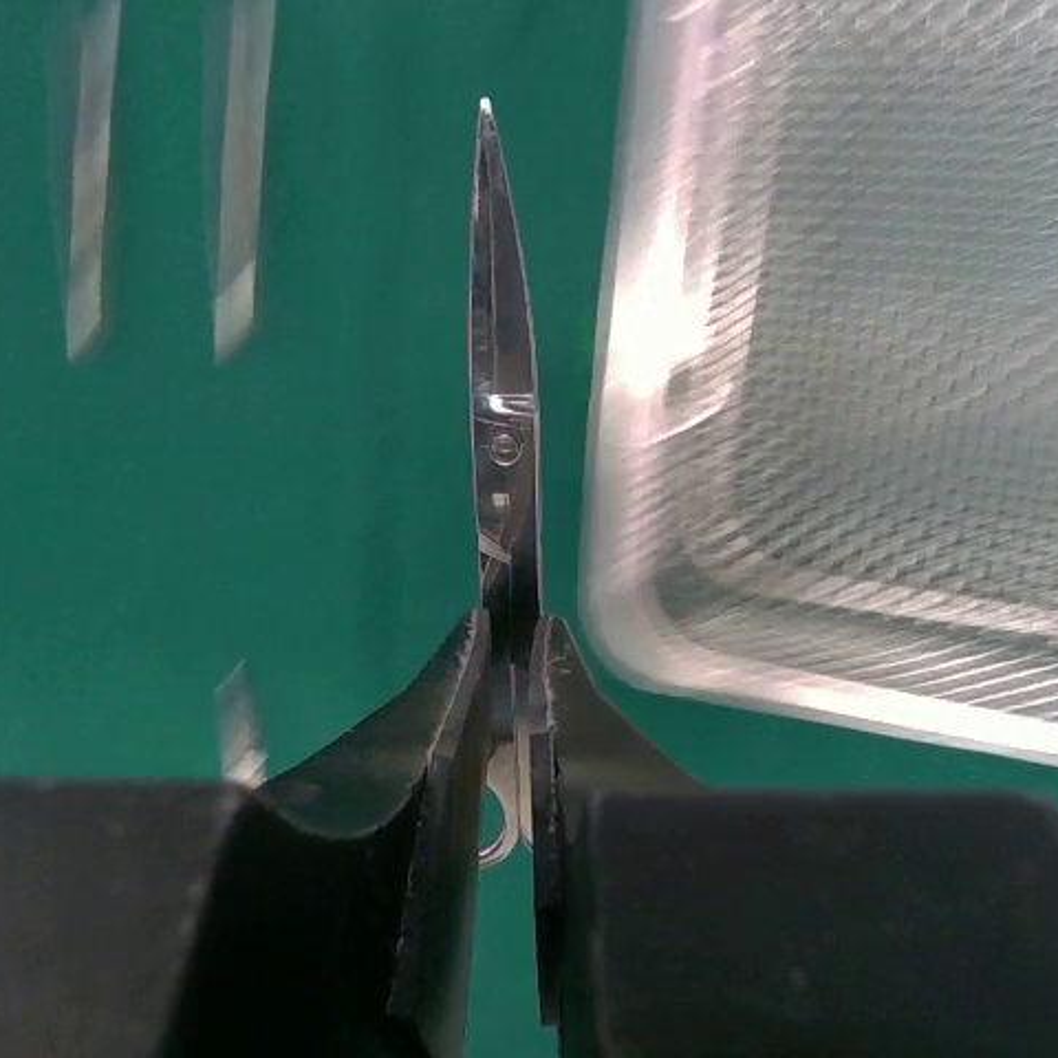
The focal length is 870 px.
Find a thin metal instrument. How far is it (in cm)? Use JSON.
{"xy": [499, 307], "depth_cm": 13.3}
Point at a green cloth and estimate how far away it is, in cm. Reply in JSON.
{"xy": [78, 538], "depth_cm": 36.4}
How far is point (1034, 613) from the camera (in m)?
0.27
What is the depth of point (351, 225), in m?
0.31
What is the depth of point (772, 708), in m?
0.24
